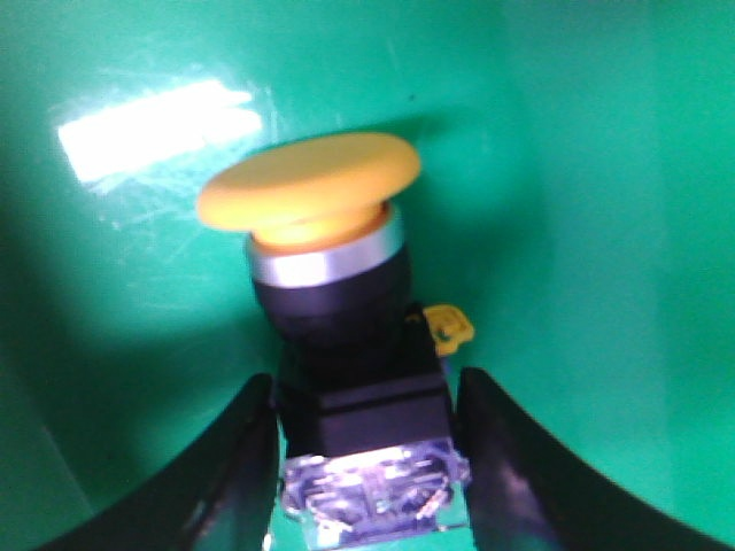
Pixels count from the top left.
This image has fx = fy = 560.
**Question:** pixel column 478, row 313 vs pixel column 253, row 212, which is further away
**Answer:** Pixel column 478, row 313

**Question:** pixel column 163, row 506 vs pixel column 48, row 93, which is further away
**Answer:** Pixel column 48, row 93

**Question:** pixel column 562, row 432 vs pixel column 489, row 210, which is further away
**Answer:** Pixel column 562, row 432

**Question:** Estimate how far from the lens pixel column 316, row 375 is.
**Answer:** 10 cm

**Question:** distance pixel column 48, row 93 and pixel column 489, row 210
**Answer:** 9 cm

